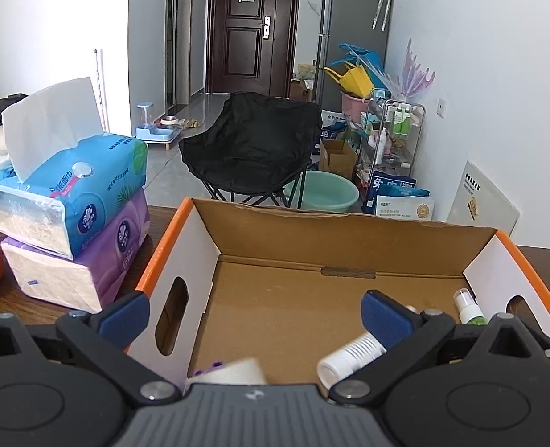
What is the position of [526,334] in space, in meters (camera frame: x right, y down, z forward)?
(0.077, 0.034, 0.076)

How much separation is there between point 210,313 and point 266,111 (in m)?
1.35

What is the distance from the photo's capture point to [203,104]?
369.9 centimetres

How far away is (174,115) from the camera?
3.21m

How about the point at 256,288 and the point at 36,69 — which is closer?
the point at 256,288

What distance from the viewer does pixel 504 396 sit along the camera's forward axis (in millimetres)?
50

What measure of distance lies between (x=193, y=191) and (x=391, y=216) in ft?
3.84

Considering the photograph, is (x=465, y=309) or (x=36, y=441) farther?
(x=465, y=309)

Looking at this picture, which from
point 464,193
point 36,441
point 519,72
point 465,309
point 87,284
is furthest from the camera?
point 464,193

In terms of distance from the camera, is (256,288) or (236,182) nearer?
(256,288)

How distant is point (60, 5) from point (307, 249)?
9.376 ft

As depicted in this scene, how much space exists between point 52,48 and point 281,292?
2.89 m

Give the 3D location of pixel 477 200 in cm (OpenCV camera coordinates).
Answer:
(78.8, -8.1, 112.4)

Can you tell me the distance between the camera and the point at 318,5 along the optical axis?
141.00 inches

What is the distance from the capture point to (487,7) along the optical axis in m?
0.95

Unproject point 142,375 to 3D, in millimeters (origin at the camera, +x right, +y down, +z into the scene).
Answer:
(-28, 33, 63)

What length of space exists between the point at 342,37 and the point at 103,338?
285.2 centimetres

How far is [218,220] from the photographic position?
311 millimetres

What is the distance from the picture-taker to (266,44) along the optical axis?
3941mm

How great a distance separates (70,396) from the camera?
4.9cm

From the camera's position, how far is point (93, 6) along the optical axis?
1842 millimetres

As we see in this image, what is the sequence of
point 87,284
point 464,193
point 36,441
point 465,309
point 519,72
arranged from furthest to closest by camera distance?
point 464,193 > point 519,72 > point 465,309 > point 87,284 > point 36,441

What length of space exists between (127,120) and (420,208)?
7.193 feet
